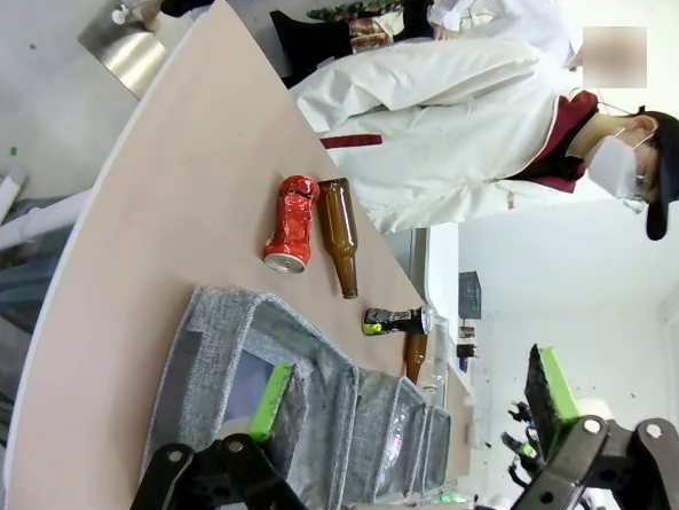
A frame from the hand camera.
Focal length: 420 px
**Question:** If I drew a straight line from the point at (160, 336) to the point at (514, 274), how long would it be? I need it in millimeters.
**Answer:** ~3122mm

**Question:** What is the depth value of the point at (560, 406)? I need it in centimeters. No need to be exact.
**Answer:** About 10cm.

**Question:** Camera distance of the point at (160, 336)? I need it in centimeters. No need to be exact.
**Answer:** Approximately 35cm.

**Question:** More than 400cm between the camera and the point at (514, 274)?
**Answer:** no

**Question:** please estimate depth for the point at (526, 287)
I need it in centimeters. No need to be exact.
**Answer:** It's 319cm away.

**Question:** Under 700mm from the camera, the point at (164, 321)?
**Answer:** yes

